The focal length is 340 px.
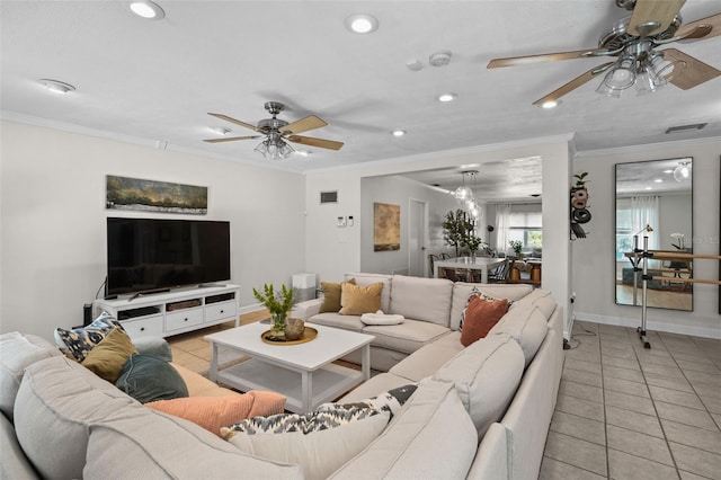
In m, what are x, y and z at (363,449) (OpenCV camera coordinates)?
(0.01, 0.56, 0.90)

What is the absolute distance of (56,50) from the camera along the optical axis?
2182 millimetres

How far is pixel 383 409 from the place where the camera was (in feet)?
3.36

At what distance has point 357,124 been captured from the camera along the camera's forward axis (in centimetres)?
370

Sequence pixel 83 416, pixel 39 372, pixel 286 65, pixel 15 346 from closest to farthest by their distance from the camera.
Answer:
pixel 83 416 < pixel 39 372 < pixel 15 346 < pixel 286 65

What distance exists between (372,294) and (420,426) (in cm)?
275

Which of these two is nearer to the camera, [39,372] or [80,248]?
[39,372]

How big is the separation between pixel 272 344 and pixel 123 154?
3244mm

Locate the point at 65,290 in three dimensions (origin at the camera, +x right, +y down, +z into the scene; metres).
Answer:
(-3.25, 0.55, 3.71)

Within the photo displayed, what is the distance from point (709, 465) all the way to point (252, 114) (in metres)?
4.24

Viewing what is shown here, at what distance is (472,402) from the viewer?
108 cm

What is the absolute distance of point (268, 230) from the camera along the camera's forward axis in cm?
580

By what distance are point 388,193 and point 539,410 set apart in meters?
5.33

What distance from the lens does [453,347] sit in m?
2.62

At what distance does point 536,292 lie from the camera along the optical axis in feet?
9.68

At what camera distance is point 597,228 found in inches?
196

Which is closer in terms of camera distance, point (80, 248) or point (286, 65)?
point (286, 65)

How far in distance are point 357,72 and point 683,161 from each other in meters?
4.68

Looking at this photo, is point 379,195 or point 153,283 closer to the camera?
point 153,283

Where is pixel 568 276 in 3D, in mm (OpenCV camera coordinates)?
(2549, 449, 4125)

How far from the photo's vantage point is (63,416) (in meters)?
0.89

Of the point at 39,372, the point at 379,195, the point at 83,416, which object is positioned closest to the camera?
the point at 83,416

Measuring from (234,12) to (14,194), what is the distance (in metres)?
3.27
